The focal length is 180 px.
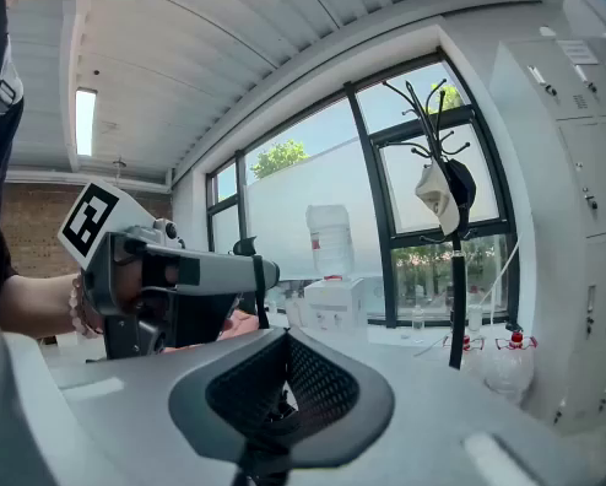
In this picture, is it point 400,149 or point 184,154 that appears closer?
point 400,149

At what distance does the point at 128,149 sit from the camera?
1.942 metres

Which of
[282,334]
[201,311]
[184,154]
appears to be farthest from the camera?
[184,154]

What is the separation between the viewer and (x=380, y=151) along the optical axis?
137.0 centimetres

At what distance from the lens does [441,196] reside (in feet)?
1.855

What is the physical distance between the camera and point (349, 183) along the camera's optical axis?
60.27 inches

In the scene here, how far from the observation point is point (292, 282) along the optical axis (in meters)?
1.856

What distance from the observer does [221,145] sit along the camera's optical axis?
2164 mm

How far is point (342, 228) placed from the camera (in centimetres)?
107.2

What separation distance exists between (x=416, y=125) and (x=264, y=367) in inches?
66.83

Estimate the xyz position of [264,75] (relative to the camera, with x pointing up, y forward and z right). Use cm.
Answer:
(175.6, 150.3, -38.0)

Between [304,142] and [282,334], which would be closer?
[282,334]

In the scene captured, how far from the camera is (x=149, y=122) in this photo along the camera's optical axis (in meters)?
1.643

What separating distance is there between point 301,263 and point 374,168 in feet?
3.577

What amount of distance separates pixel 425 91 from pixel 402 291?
5.472 ft

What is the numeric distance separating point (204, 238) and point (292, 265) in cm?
172.1

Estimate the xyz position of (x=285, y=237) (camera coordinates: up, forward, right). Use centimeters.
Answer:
(5.9, 194.8, -18.8)

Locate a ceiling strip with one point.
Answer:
(87,122)
